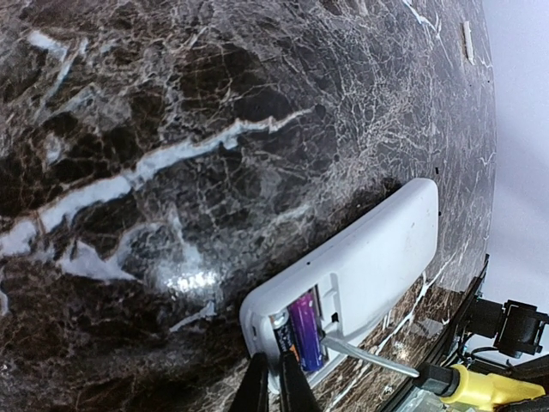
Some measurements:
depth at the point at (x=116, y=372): 7 centimetres
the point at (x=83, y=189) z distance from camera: 6 centimetres
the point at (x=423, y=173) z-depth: 18 centimetres
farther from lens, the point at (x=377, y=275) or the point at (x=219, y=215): the point at (x=377, y=275)
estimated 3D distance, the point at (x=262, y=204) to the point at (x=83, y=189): 5 centimetres
